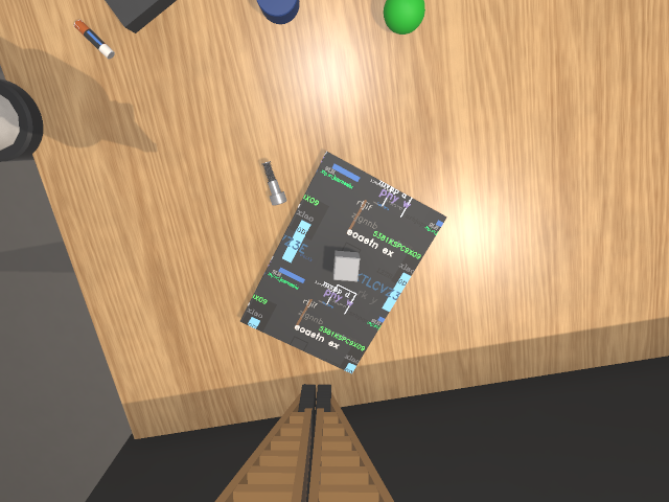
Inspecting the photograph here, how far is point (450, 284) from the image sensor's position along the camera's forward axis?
0.512 metres

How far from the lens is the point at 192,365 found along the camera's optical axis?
0.537m

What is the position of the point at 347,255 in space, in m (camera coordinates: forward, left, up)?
(0.466, -0.015, -0.006)

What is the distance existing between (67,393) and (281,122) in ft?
4.968

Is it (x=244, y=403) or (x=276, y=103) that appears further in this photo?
(x=244, y=403)

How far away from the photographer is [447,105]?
0.456 meters

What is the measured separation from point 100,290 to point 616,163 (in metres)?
0.656

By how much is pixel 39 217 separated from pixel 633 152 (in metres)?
1.547

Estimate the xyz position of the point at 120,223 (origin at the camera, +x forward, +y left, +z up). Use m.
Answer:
(0.485, 0.262, 0.034)

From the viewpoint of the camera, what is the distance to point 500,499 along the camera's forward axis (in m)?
0.383

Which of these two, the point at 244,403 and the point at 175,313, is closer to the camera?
the point at 175,313

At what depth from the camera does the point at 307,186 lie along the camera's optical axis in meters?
0.477

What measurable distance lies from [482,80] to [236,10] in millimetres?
281

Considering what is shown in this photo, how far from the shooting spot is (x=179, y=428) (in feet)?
1.844

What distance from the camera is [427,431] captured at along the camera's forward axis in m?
0.485

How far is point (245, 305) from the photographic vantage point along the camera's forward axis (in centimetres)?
51.6

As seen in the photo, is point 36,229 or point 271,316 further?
point 36,229
